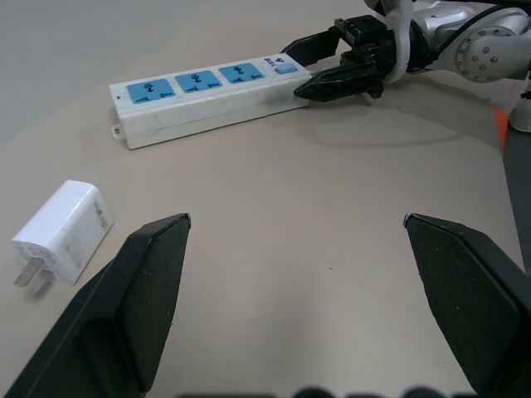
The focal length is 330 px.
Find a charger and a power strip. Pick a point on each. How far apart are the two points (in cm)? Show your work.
Charger: at (61, 232), depth: about 16.3 cm
Power strip: at (207, 92), depth: about 27.0 cm
Offset across the image: about 11.9 cm
Depth offset = 27.0 - 16.3 = 10.7 cm
Distance = sqrt(offset across the image^2 + depth offset^2) = sqrt(11.9^2 + 10.7^2) = 16.0 cm
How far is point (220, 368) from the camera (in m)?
0.155
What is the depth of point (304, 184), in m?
0.246
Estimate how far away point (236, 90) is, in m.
0.276
